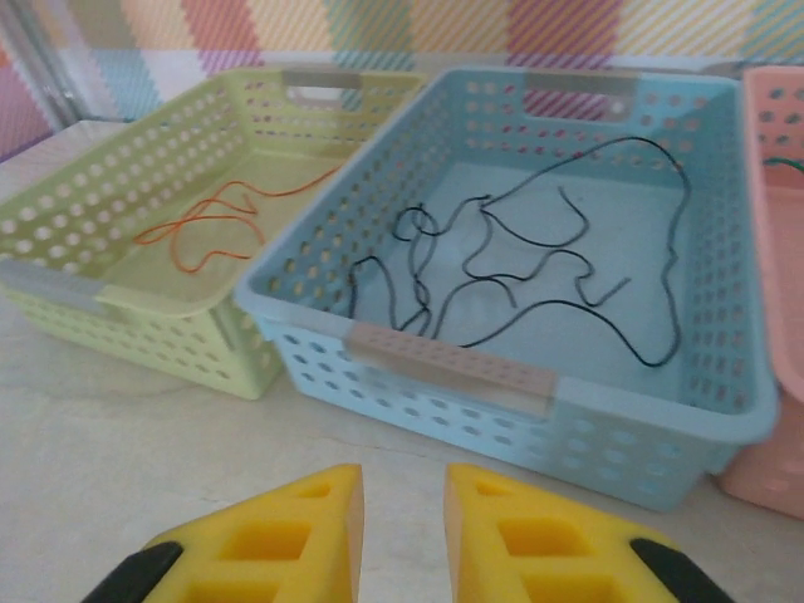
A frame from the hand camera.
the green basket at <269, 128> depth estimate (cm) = 48
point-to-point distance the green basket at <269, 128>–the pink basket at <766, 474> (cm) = 46
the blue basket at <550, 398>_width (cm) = 21
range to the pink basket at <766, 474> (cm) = 19
